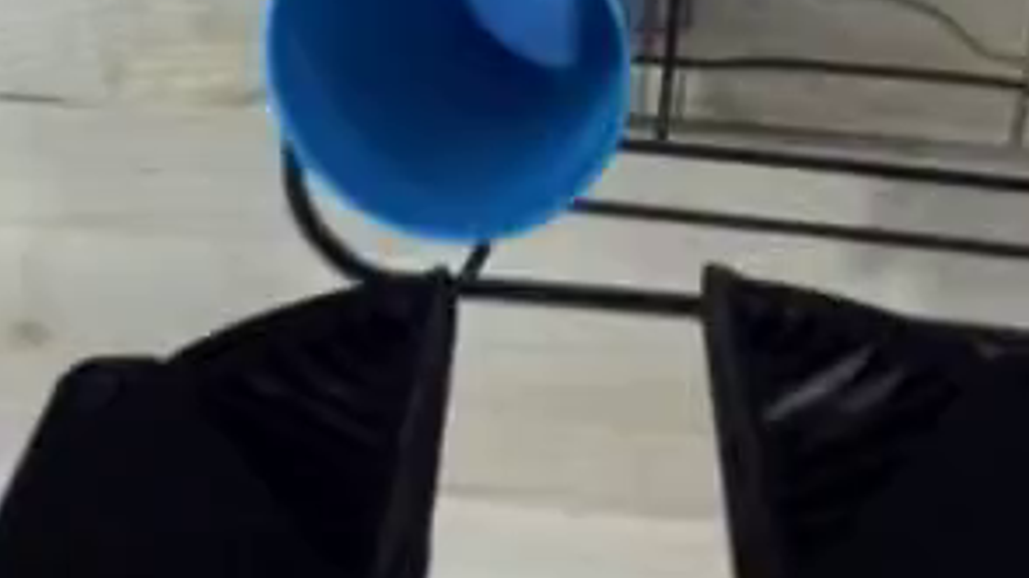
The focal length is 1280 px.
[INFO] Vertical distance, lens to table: 368 millimetres
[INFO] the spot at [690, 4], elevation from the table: 0 millimetres
